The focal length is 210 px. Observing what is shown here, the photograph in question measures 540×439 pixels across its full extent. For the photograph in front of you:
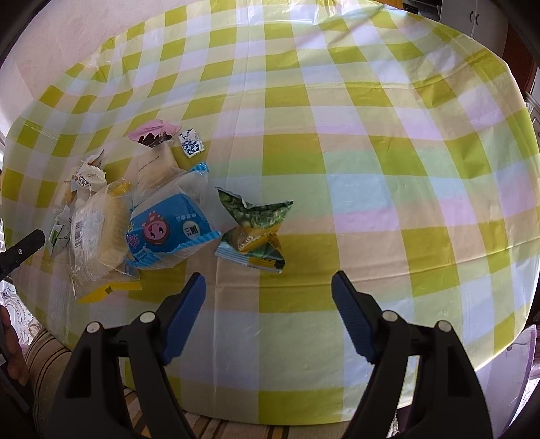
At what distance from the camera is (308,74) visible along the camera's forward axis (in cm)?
25.1

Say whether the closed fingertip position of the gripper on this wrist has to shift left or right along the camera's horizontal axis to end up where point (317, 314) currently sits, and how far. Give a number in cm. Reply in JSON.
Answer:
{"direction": "right", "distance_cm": 3.0}

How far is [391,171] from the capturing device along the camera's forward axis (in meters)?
0.17

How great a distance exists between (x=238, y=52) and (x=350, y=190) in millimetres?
338

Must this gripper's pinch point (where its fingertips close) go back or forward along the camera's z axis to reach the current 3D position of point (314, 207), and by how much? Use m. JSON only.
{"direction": "forward", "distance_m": 0.031}

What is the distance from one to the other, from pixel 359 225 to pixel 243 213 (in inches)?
3.53

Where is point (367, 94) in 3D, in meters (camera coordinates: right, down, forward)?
(0.131, -0.172, 0.218)

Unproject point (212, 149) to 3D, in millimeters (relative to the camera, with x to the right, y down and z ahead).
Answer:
(-59, -75, 200)

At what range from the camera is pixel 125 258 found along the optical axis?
0.13m

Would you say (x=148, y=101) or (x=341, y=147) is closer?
(x=341, y=147)

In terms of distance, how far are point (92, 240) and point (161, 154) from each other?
10.2 centimetres

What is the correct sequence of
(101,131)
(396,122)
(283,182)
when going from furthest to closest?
(101,131) > (396,122) > (283,182)

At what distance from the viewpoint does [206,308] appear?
0.433 feet

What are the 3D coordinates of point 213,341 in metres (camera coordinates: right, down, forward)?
(-0.038, 0.081, 0.121)

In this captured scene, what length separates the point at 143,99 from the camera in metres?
0.29

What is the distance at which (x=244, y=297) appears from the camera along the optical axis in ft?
0.44

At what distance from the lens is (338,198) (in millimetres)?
162

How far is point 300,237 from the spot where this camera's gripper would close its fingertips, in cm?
3.9

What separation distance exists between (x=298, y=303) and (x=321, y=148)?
141mm

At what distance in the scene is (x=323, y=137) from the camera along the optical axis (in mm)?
195

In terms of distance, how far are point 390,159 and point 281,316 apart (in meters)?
0.18

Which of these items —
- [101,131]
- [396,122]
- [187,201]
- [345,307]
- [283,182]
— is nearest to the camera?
[345,307]

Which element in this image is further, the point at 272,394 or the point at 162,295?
the point at 162,295

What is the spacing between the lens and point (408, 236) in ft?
0.46

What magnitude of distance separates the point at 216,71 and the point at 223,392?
42.1 cm

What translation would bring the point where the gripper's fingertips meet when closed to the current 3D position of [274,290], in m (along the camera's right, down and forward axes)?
(0.003, 0.009, 0.005)

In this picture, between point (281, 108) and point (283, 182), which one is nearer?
point (283, 182)
